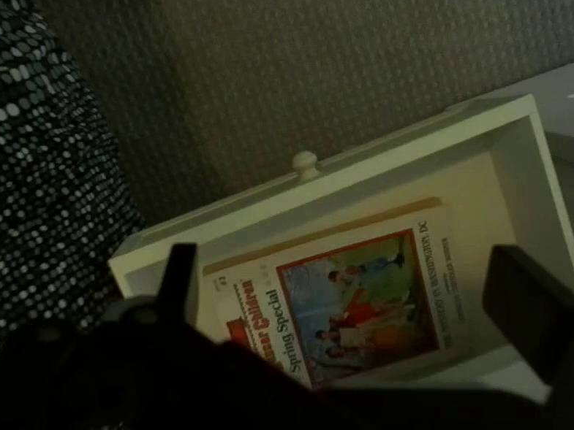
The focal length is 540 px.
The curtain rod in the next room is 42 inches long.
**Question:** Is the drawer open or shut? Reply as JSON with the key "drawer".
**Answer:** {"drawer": "open"}

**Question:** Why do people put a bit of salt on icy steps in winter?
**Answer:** Salt lowers the freezing point of water, which helps the ice melt and makes the steps less slippery.

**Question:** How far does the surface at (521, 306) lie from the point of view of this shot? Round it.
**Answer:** 6 inches

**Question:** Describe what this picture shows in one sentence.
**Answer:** A dim view looks down into an open, pale drawer with a round knob, holding a paperback book with an illustrated cover, with dark gripper parts at the bottom and a patterned dark fabric on the left.

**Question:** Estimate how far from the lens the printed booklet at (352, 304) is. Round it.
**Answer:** 18 inches

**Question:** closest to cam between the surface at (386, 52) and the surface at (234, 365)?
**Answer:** The surface at (234, 365)

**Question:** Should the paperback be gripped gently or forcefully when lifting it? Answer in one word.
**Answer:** Gently

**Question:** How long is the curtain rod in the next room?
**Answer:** The curtain rod is 42 inches long.

